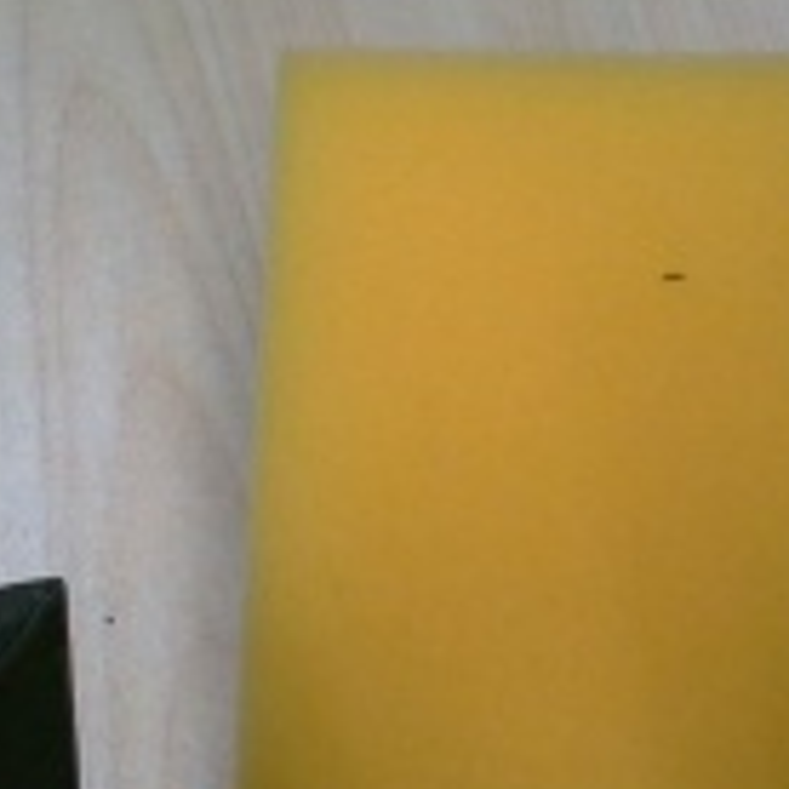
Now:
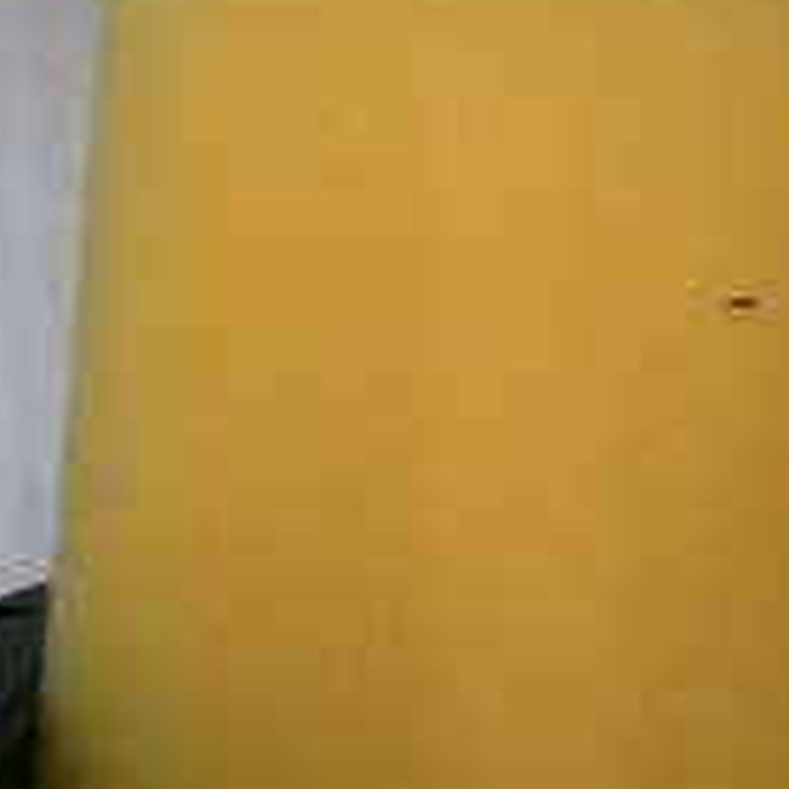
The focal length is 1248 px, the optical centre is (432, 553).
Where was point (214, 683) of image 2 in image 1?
out of view
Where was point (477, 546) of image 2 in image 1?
out of view
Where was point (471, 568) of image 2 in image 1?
out of view
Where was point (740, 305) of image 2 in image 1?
moved
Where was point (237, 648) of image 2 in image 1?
out of view
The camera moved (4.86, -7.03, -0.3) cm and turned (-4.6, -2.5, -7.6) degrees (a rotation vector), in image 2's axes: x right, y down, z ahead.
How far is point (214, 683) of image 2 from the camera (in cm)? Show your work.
Match in image 1: out of view, so can't triangulate
Depth ≈ 6.5 cm
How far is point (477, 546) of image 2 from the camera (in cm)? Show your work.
Match in image 1: out of view, so can't triangulate
Depth ≈ 6.5 cm
